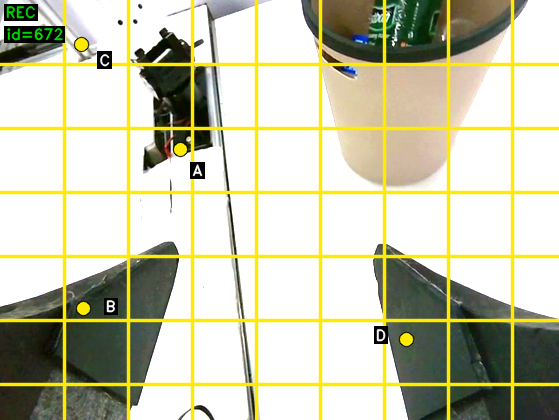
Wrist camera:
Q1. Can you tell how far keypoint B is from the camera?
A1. 8.3 centimeters.

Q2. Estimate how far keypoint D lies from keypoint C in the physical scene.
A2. 93.3 centimeters.

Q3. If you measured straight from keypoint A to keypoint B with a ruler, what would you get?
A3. 54.0 centimeters.

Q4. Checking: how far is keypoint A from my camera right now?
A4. 59.1 centimeters.

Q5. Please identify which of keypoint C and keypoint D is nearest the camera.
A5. Keypoint D.

